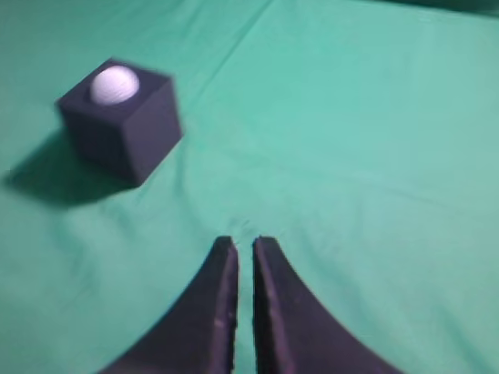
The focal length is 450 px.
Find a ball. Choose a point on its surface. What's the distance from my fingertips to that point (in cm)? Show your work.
Where the fingertips would meet: at (240, 232), depth ≈ 12.1 cm
Ball: at (115, 84), depth ≈ 40.8 cm
Forward = object depth - fingertip depth = 40.8 - 12.1 = 28.7 cm
Right of the fingertips ≈ -11.7 cm
Down from the fingertips ≈ -7.6 cm
Total distance = sqrt(forward^2 + right^2 + down^2) = sqrt(28.7^2 + (-11.7)^2 + (-7.6)^2) = 31.9 cm
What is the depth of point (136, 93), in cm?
41.6
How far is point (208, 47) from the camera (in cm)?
61.0
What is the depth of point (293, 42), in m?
0.603
